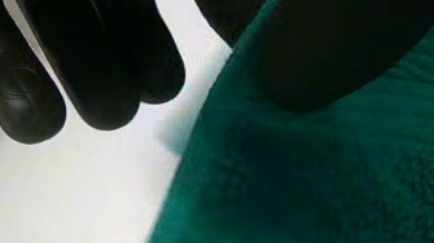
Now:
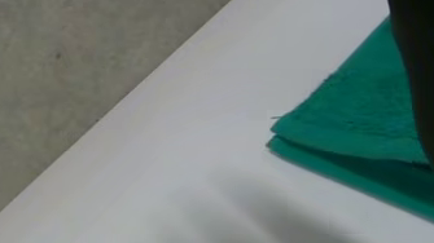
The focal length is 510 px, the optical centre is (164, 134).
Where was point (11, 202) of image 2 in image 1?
out of view
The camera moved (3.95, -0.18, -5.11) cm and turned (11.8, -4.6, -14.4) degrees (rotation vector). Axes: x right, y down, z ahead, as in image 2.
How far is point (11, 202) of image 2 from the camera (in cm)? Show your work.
Same point in image 1: out of view, so can't triangulate
Depth by eye ≈ 68.1 cm
